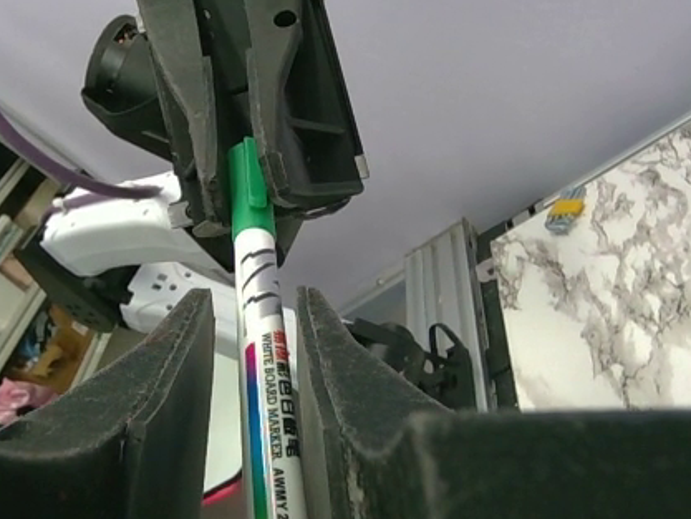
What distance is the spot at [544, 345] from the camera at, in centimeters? 61.2 cm.
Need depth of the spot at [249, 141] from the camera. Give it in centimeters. 17.9 cm.
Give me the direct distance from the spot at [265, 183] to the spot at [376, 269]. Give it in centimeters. 71.6 cm.
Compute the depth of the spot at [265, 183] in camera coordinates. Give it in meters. 0.172 m.
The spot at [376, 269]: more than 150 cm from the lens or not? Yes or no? No.
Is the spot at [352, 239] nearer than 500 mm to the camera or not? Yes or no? No.
